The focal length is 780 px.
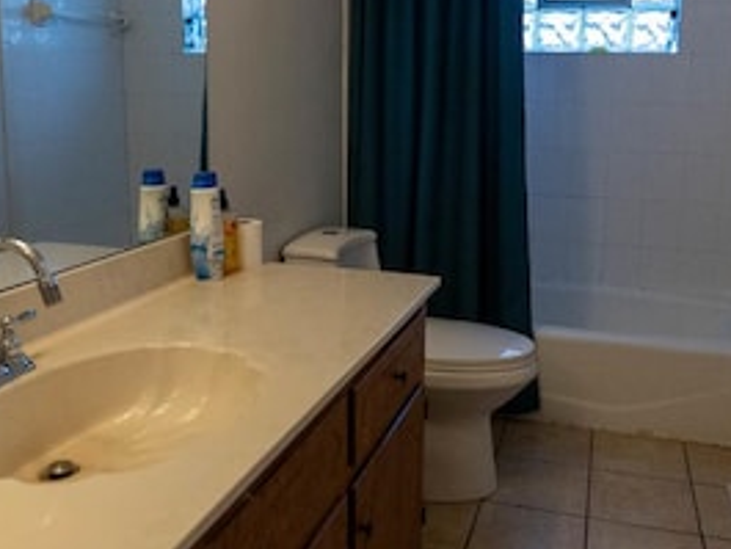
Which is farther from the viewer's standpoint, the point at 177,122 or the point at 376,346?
the point at 177,122

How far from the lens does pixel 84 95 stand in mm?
1515

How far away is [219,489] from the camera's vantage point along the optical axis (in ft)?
2.92

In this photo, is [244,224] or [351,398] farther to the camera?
[244,224]

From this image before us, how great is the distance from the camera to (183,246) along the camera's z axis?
1786 mm

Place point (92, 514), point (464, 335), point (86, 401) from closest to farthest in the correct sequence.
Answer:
point (92, 514), point (86, 401), point (464, 335)

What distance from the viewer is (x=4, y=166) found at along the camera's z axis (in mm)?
1317

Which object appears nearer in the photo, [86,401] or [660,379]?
[86,401]

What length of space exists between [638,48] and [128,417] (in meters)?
2.69

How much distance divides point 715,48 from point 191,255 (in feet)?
7.83

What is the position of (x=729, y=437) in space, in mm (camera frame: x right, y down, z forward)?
(1234, 541, 2706)

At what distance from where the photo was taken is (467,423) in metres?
2.35

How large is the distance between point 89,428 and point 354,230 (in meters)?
1.46

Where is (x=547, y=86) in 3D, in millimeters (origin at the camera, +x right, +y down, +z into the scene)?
(783, -818, 3317)

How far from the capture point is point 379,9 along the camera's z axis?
2.57 meters

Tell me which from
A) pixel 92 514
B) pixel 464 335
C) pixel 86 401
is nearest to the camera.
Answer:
pixel 92 514

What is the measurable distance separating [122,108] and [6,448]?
0.76 metres

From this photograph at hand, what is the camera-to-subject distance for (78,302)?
1451mm

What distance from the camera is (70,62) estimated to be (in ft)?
4.81

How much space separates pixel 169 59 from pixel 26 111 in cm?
42

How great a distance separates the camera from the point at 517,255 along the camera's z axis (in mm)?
2674

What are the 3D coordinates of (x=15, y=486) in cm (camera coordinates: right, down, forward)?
(-39, 23, 89)

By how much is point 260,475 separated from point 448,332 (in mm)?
1438
